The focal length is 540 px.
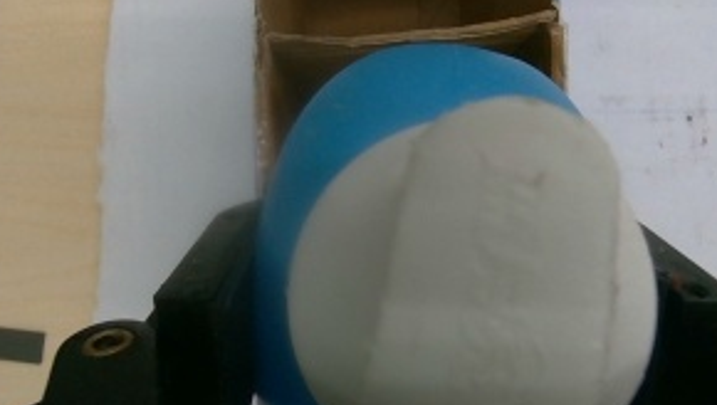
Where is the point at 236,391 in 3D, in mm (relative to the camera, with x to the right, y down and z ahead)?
(-17, 27, 76)

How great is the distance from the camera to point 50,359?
354mm

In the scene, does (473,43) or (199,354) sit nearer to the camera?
(199,354)

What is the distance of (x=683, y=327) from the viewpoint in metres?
0.07

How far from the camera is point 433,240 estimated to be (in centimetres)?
5.9

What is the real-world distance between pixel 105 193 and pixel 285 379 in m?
0.31

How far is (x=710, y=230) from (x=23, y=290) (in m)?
0.45

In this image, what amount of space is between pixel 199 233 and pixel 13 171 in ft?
0.45

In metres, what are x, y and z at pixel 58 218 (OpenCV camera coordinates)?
(-0.200, 0.011, 0.358)

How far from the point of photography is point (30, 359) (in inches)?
13.95

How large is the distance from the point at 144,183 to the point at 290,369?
29.9 cm

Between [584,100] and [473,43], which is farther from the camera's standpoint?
[584,100]

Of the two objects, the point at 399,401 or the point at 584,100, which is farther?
the point at 584,100

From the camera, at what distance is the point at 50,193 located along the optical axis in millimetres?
359

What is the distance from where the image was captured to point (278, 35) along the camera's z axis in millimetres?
171

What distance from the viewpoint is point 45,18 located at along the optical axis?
36.3 cm

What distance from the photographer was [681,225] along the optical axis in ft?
1.09

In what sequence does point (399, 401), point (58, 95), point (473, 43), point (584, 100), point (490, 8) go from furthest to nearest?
1. point (58, 95)
2. point (584, 100)
3. point (490, 8)
4. point (473, 43)
5. point (399, 401)

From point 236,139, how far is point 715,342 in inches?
11.99

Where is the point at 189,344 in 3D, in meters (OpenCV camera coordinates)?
(-0.022, 0.019, 0.071)

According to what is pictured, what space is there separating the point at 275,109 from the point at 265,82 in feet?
0.04

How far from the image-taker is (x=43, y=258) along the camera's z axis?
35.8 centimetres

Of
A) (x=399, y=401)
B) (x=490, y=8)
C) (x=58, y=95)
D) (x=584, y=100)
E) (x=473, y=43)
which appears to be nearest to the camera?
(x=399, y=401)
